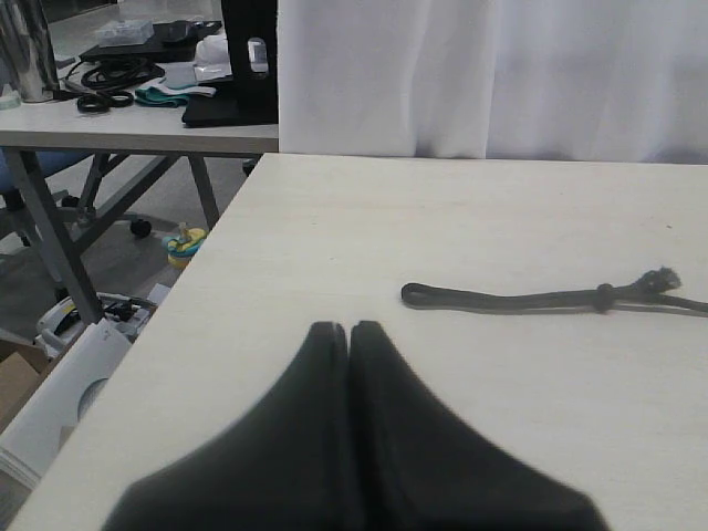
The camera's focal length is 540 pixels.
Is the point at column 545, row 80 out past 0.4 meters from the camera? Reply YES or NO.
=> YES
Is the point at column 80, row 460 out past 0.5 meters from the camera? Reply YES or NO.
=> NO
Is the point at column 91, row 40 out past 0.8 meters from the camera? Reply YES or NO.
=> YES
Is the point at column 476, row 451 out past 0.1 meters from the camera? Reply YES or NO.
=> NO
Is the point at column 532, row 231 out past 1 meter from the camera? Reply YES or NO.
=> NO
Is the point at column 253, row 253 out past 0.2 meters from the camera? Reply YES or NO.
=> YES
